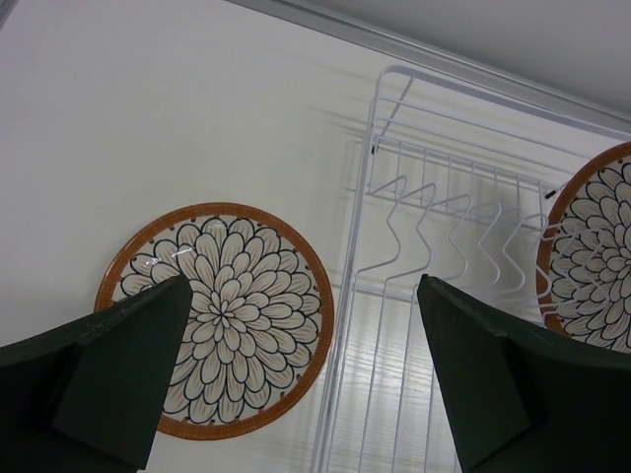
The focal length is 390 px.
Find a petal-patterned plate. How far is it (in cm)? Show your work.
Pixel: (259, 330)
Opposite edges: (171, 213), (277, 417)
Size in pixels = √((277 - 171)² + (417 - 213)²) = 230 px
Physical size ≈ 20.5 cm
Depth = focal length · physical size / size in pixels = 390 · 20.5 / 230 = 34.8 cm
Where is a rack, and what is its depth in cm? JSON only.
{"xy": [458, 182], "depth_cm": 46.9}
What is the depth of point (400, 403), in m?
0.381
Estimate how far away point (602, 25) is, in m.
0.475
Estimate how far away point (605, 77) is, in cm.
54.2
